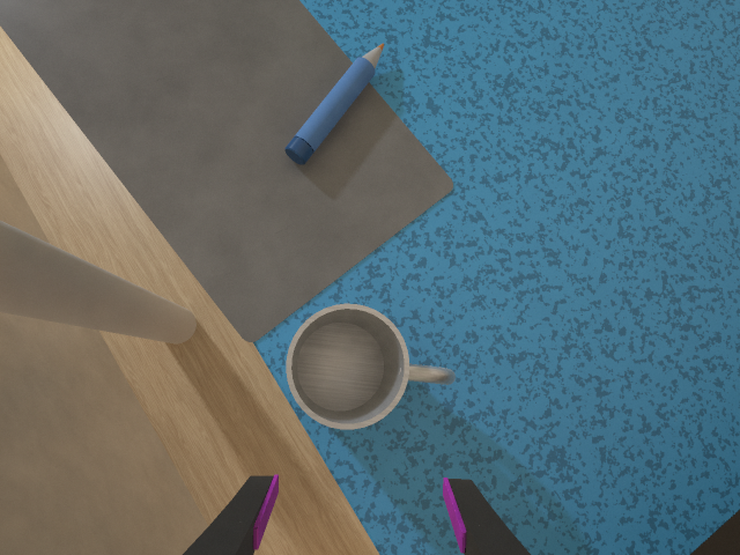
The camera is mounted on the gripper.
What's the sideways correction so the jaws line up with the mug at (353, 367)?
left by 0.3in
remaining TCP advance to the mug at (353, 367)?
7.7in
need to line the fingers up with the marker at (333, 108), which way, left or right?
left
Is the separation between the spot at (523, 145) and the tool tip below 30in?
yes
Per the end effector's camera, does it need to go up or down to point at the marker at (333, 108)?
up
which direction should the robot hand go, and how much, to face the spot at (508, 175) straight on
right by 4.7in, up by 5.2in
